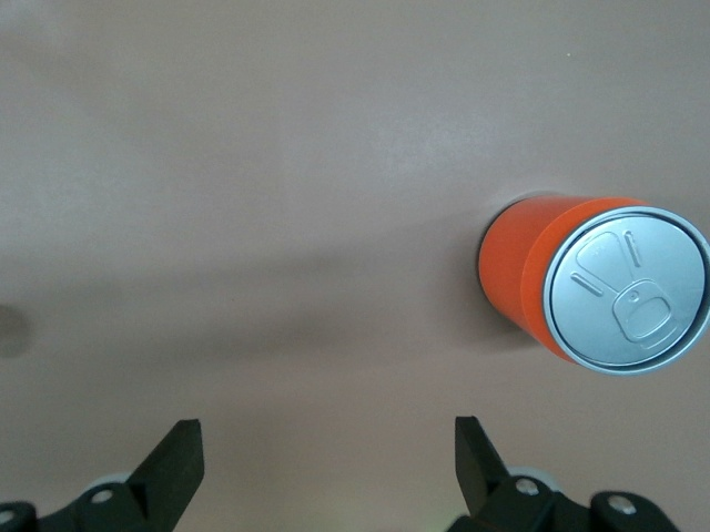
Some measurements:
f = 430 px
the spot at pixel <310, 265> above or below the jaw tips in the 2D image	above
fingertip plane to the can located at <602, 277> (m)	0.244
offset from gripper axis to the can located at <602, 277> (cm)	right by 24.6 and up by 2.2
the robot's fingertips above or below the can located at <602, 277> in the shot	below
